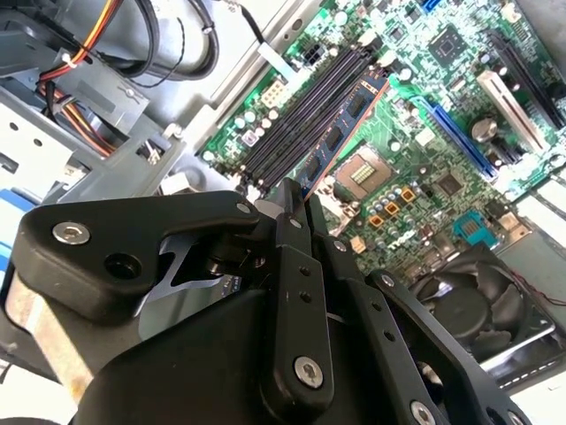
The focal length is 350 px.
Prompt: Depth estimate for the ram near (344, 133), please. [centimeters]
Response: ~14.5 cm.

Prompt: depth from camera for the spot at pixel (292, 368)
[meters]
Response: ~0.062 m.

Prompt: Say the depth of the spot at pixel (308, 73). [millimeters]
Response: ~267 mm.

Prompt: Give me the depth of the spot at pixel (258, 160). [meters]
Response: ~0.300 m.

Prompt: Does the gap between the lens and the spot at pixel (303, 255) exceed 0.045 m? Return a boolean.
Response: True

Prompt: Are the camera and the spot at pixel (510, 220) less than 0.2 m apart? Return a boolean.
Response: False

